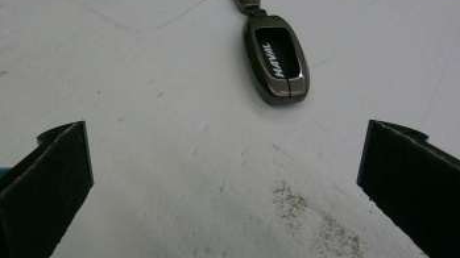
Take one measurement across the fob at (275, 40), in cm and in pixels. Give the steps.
Physical size ≈ 3.7 cm
Opposite edges: (246, 50), (295, 35)
Size in pixels = √((295 - 246)² + (50 - 35)²) = 51 px
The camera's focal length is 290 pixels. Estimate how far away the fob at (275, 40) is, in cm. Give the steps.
Depth = focal length · physical size / size in pixels = 290 · 3.7 / 51 = 21.0 cm
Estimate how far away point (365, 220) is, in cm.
14.3
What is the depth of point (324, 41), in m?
0.232
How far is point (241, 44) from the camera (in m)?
0.232
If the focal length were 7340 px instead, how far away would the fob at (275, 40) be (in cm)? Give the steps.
Depth = focal length · physical size / size in pixels = 7340 · 3.7 / 51 = 532.5 cm
